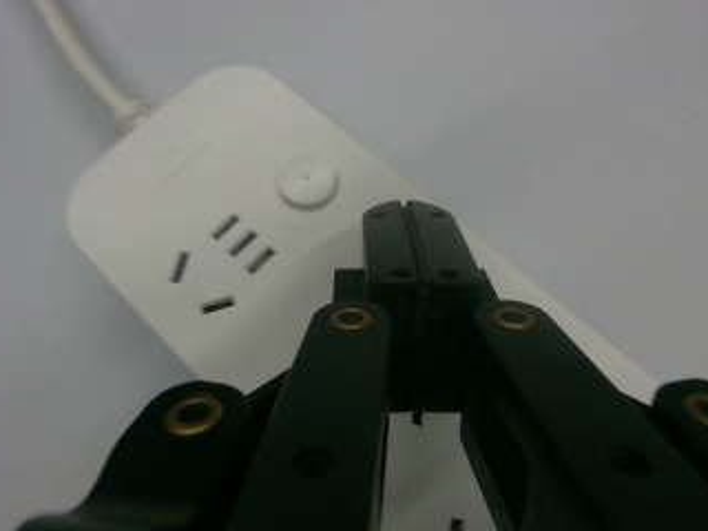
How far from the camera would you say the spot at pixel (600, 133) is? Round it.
The depth is 16 cm.

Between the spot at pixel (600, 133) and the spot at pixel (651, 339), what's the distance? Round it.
roughly 7 cm

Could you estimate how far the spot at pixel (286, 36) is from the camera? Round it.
Close to 18 cm.

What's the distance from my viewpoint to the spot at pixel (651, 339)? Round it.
I'd say 13 cm.

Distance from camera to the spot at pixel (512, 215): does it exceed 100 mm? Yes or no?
yes

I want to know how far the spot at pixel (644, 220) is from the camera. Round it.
Approximately 15 cm.

